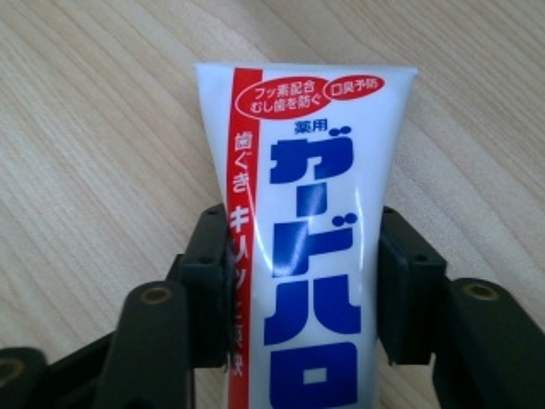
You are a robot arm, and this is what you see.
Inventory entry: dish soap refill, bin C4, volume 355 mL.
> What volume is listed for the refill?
355 mL
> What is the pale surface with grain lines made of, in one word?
Wood
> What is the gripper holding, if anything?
The gripper is holding a white toothpaste tube with blue and red Japanese print.
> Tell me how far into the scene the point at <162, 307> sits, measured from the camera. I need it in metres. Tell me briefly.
Looks like 0.063 m.
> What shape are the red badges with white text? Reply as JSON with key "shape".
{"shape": "oval"}
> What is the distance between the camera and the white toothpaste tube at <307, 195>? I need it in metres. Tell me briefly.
Looks like 0.078 m.
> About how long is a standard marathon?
About 42.2 kilometres
